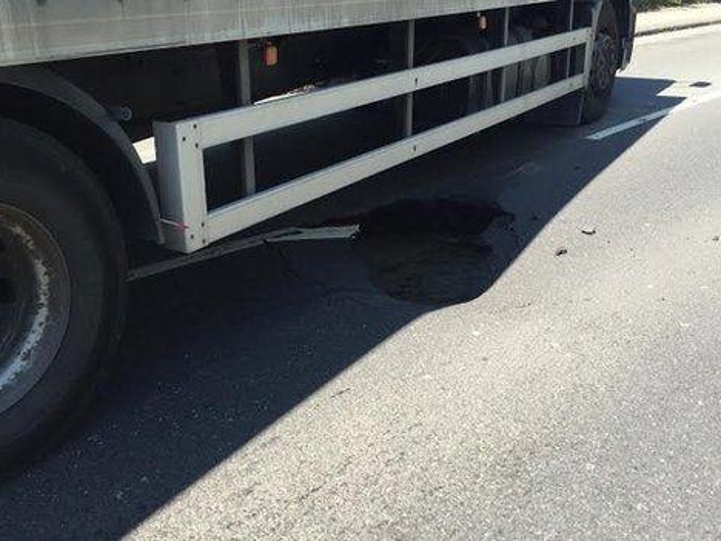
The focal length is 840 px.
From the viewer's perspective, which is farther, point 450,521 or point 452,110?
point 452,110

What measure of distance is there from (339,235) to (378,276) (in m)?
0.64

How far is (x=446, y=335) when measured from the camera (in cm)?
414

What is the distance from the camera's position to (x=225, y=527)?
2.80 metres

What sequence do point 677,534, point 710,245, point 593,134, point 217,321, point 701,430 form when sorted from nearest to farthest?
point 677,534 → point 701,430 → point 217,321 → point 710,245 → point 593,134

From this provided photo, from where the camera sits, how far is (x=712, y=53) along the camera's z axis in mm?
13862

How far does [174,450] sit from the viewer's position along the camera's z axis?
322 cm

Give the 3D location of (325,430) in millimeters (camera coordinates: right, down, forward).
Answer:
(-137, 637, 3339)

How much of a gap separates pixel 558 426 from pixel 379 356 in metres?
0.92

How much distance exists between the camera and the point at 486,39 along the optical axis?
20.9ft

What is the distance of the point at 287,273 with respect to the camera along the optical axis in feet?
15.7

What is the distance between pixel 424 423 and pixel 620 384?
37.7 inches

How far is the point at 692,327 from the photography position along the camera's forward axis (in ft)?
14.0

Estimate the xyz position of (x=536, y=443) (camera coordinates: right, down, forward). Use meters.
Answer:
(0.69, 0.68, 3.27)

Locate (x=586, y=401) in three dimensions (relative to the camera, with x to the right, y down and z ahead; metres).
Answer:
(0.97, 0.56, 3.57)

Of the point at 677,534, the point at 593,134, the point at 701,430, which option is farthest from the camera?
the point at 593,134

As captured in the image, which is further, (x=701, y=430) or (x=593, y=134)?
(x=593, y=134)

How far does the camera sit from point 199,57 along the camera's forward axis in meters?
3.88

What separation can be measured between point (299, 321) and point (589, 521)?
1.89 metres

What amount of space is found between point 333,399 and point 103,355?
95cm

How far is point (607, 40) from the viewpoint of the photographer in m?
8.50

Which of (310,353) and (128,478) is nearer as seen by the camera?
(128,478)

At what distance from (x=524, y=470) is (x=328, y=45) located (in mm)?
2993
